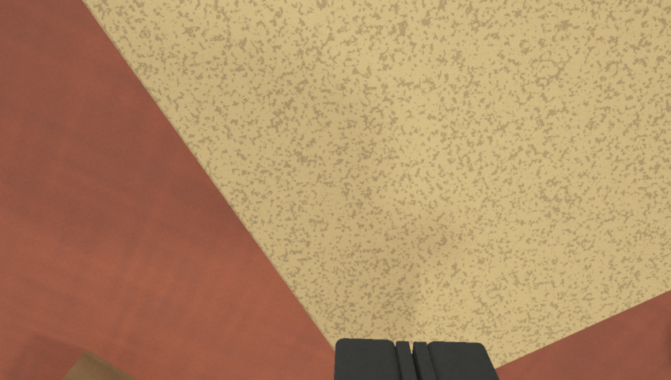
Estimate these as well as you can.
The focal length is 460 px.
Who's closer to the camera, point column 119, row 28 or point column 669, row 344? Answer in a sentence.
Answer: Point column 119, row 28 is closest.
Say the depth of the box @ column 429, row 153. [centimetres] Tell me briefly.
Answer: Maybe 9.1 cm.
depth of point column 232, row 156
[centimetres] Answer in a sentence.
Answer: The camera is 9.2 cm from point column 232, row 156.
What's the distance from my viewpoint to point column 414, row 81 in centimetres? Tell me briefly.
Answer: Approximately 8.6 cm.
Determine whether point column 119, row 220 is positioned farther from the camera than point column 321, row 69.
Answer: yes
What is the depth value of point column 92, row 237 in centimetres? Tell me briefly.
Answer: Roughly 14.0 cm from the viewpoint.
